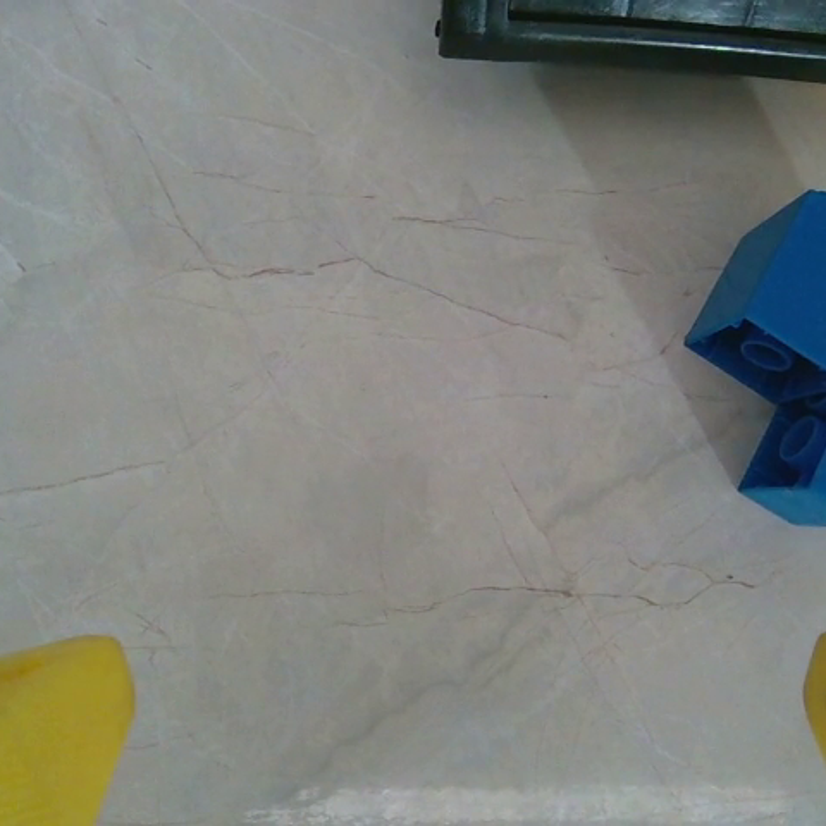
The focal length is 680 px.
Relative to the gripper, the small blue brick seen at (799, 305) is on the right.
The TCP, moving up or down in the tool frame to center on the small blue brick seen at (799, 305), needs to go 0.03 metres up.
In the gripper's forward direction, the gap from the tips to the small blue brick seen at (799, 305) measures 0.09 metres.
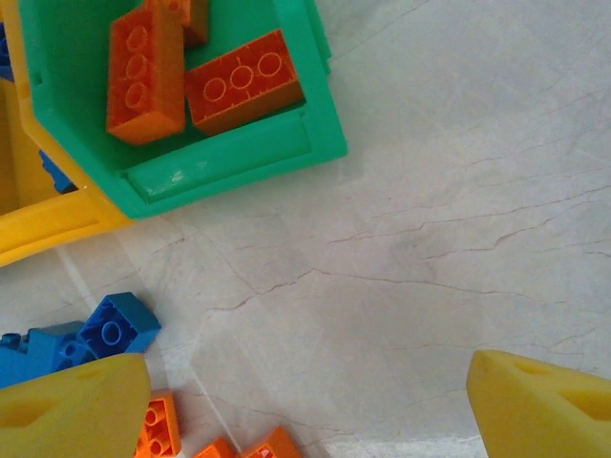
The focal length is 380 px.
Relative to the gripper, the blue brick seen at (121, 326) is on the left.
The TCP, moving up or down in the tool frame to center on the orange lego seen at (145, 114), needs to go 0.04 metres up.
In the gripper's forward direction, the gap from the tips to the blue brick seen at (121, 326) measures 0.10 metres.
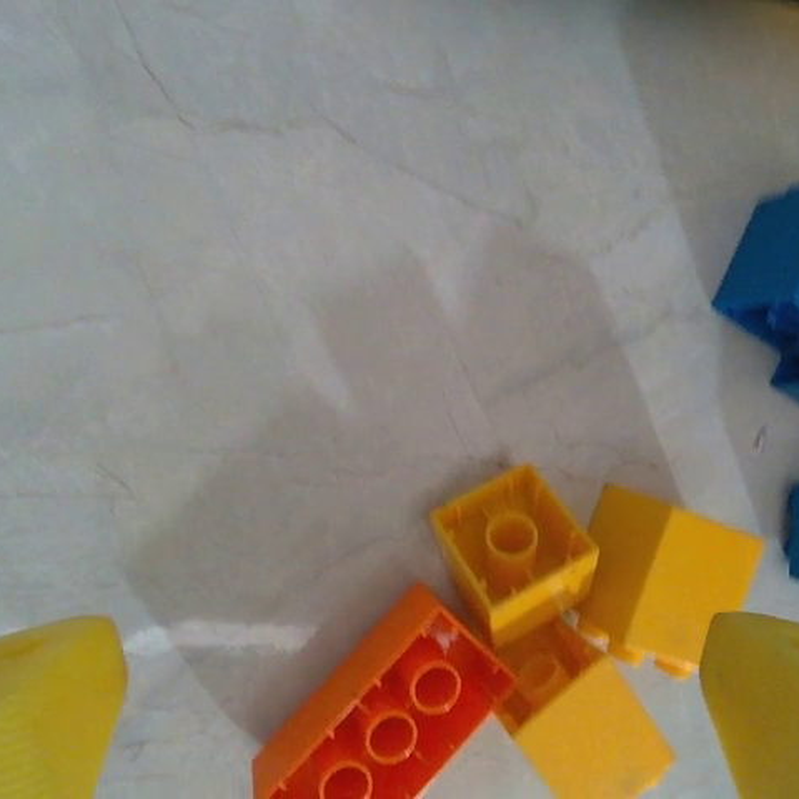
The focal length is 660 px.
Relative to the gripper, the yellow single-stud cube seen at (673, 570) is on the right.
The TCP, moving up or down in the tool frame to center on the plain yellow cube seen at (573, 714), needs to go 0.07 metres down.
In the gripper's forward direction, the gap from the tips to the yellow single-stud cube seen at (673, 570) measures 0.06 metres.
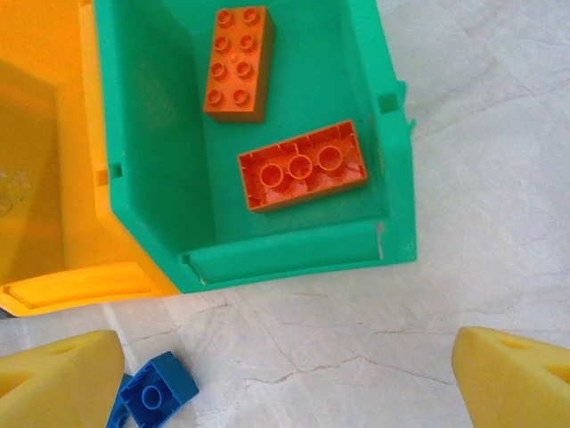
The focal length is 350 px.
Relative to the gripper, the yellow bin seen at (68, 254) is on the left.
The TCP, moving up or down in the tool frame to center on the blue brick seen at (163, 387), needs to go 0.10 metres down.
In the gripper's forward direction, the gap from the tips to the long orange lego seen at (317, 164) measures 0.11 metres.
